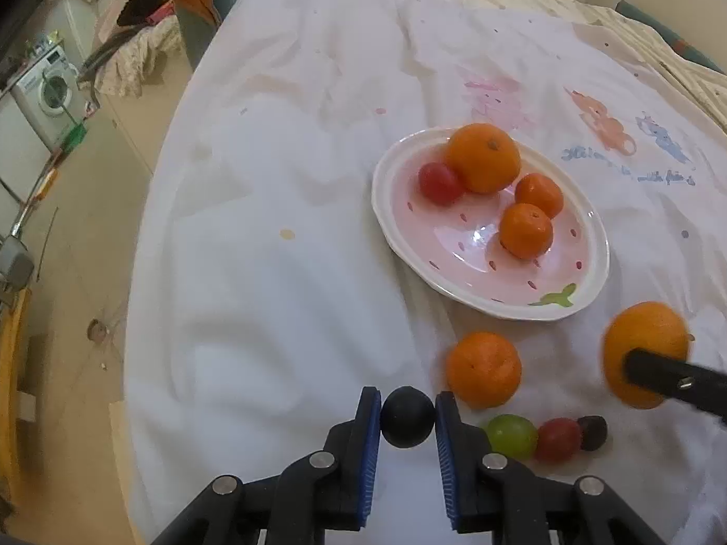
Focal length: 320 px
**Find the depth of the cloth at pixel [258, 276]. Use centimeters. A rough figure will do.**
Around 18 cm.

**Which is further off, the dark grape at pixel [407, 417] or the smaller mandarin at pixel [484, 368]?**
The smaller mandarin.

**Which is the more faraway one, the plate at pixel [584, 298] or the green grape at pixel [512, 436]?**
The plate.

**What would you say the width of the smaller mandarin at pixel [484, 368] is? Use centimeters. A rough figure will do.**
Around 4 cm.

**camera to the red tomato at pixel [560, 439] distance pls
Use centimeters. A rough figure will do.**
Around 16 cm.

